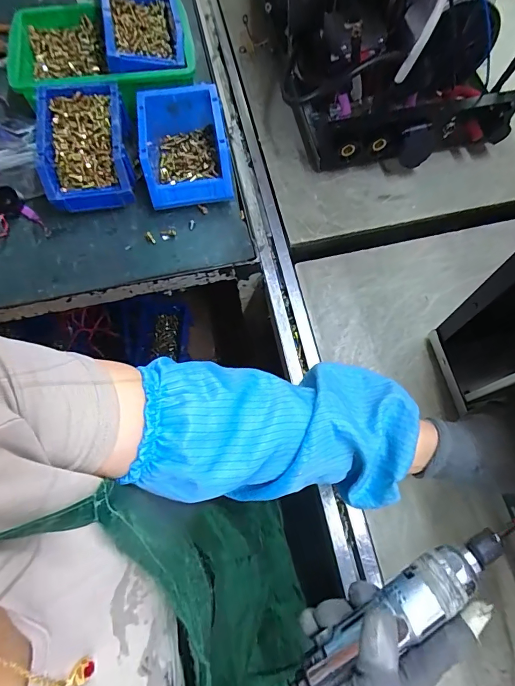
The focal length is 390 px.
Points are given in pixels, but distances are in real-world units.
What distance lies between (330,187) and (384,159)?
0.091 meters

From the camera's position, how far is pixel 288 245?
1.762ft

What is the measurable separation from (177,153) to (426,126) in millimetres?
347

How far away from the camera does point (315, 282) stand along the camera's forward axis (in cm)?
51.0

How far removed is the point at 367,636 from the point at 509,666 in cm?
22.4

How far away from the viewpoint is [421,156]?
0.526 meters

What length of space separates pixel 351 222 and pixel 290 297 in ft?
0.484

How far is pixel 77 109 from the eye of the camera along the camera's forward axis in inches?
20.02

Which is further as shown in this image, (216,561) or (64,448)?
(216,561)

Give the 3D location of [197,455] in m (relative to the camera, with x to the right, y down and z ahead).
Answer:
(-0.039, 0.074, 0.274)

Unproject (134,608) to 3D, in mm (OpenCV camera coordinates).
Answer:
(-69, 150, 241)

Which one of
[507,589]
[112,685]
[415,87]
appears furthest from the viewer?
[415,87]

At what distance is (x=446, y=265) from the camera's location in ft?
1.670

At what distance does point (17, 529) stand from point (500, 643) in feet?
1.447

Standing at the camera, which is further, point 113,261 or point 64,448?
point 113,261

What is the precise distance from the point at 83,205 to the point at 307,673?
0.533 m

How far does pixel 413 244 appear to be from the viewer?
526mm

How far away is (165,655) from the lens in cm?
24.7

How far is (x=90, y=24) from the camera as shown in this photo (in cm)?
56.7

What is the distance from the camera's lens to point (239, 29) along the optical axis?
0.650m

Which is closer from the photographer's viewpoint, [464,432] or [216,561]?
[464,432]

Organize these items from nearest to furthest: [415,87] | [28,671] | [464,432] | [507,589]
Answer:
[28,671]
[464,432]
[507,589]
[415,87]

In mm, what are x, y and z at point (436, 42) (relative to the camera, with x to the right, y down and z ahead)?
(216, -364, 430)
